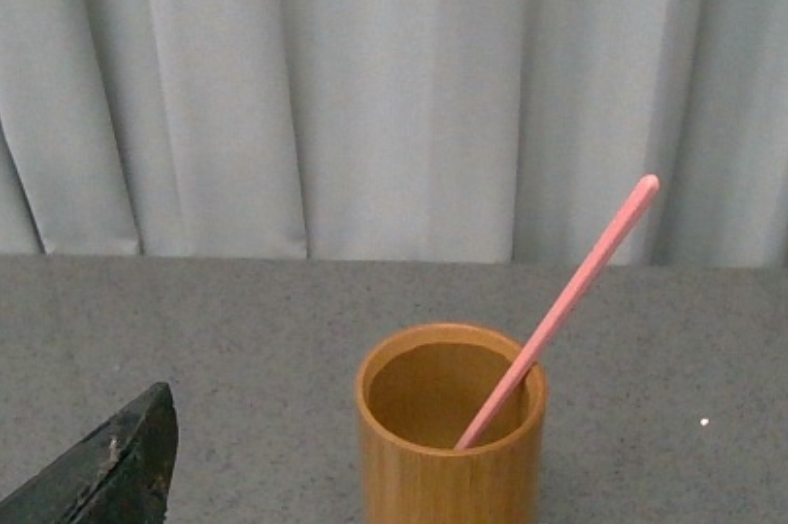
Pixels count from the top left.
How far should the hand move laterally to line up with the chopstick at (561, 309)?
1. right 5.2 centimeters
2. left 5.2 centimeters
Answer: 1. right 5.2 centimeters
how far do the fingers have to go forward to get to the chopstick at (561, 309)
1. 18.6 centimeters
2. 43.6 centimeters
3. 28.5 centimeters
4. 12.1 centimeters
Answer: 1. 18.6 centimeters
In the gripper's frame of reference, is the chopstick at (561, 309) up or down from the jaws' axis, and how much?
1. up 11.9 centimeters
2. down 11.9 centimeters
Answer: 2. down 11.9 centimeters
